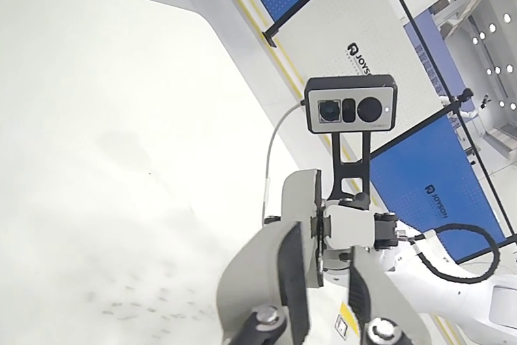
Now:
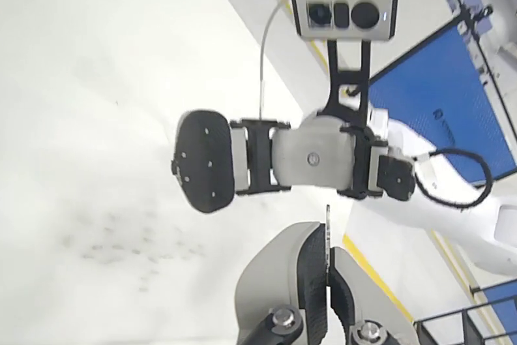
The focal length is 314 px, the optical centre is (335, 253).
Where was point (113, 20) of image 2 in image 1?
[153, 103]
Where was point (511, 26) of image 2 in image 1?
[495, 114]
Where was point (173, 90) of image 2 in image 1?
[198, 165]
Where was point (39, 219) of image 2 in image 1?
[69, 274]
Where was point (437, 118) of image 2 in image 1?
[429, 193]
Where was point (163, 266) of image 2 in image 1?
[174, 324]
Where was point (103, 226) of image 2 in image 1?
[125, 283]
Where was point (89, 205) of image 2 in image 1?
[115, 263]
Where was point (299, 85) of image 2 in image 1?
[303, 158]
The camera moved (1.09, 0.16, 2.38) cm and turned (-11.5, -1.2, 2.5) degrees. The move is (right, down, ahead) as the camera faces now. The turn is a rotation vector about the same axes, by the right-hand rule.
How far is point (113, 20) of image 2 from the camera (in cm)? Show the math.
Match in image 1: (153, 103)
Lens distortion: too large to triangulate
Depth ~ 31.1 cm
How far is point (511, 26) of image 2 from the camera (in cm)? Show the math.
Match in image 1: (495, 114)
Lens distortion: too large to triangulate
Depth ~ 623.5 cm
